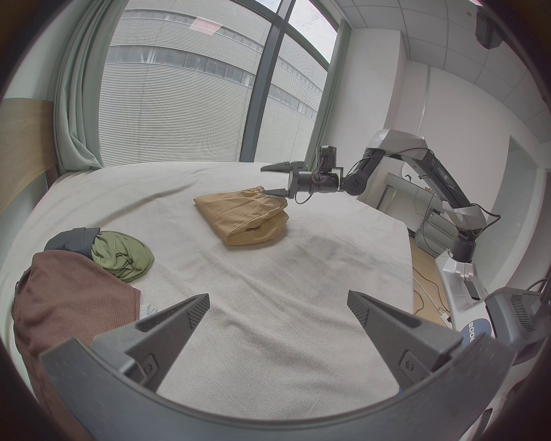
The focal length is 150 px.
(1) please estimate depth for the spot at [304, 332]
Use centimeters. Round it. Format: JSON
Solution: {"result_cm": 20}
(2) how far is it the spot at [304, 332] to the spot at [288, 284]
Use centimeters. Round it. Format: JSON
Solution: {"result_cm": 10}
(3) Depth to the spot at [300, 133], please. Use centimeters. Round it. Format: JSON
Solution: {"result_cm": 176}
(4) What's the range from the camera to the spot at [282, 326], in centimeters? Round it. Format: JSON
Solution: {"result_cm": 21}
(5) How far is the spot at [170, 180] from me, looking through this camera, in centimeters? Round it. Format: JSON
Solution: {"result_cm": 59}
